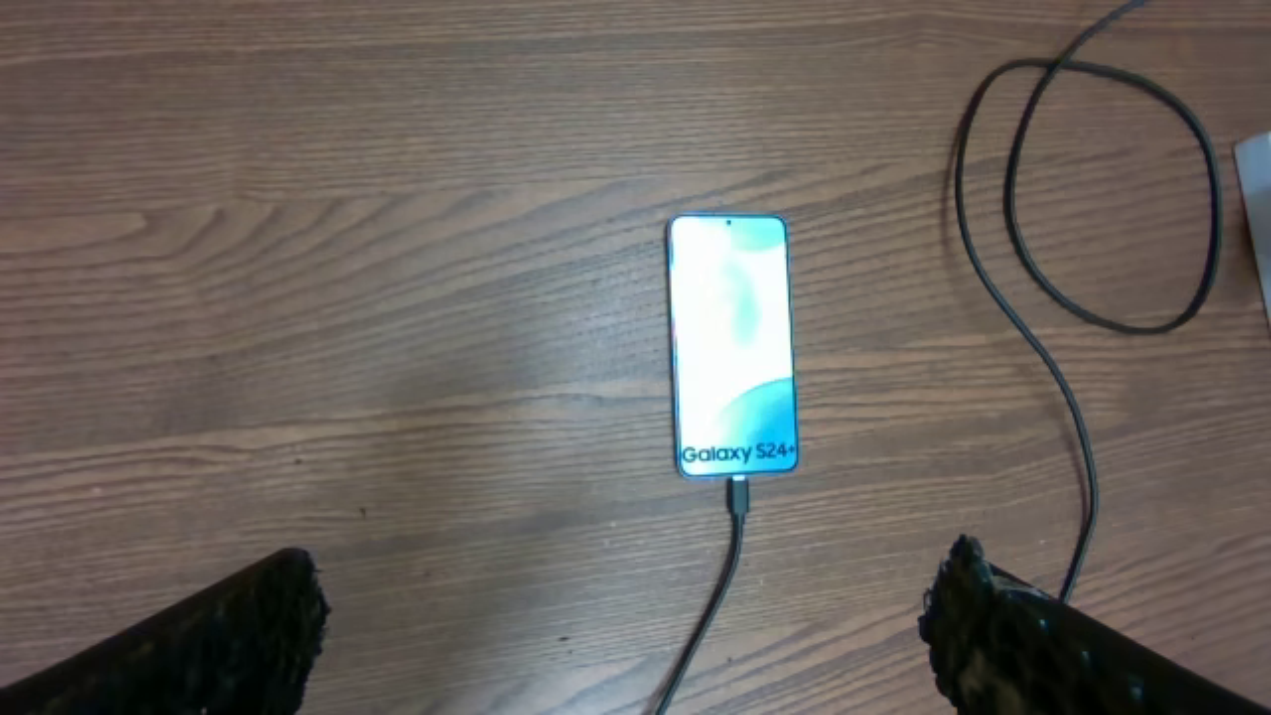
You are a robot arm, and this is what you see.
how wide the phone is? Reply in plain English.
To grasp the phone, the gripper must open about 75 millimetres.
please estimate depth for the phone
Reply in plain English.
Relative to the camera, the phone sits at a depth of 398 millimetres.
I'd like the real length of the phone, please. Reply in plain English.
The real-world length of the phone comes to approximately 158 millimetres.
